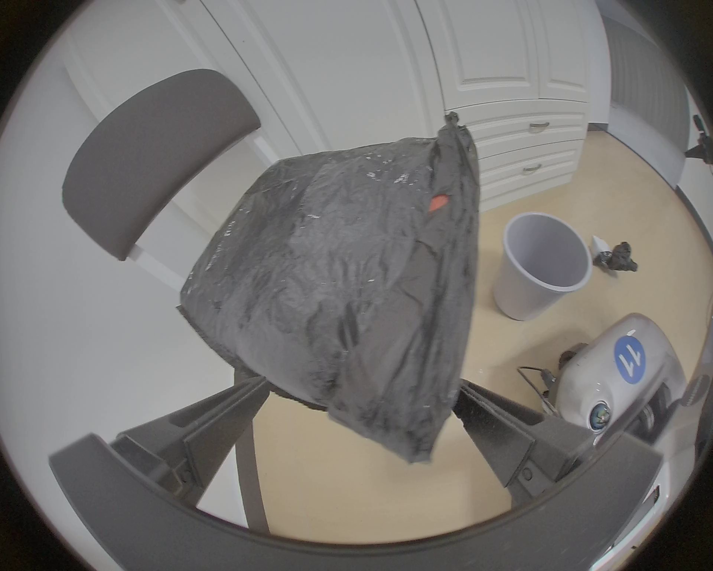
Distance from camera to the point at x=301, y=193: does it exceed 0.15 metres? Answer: Yes.
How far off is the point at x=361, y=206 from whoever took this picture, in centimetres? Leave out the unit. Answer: 19.6
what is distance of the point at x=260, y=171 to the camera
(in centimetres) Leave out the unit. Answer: 40.6
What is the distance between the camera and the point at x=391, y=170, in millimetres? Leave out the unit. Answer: 215
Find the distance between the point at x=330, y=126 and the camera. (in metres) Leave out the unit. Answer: 0.384
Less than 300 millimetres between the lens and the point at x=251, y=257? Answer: Yes.
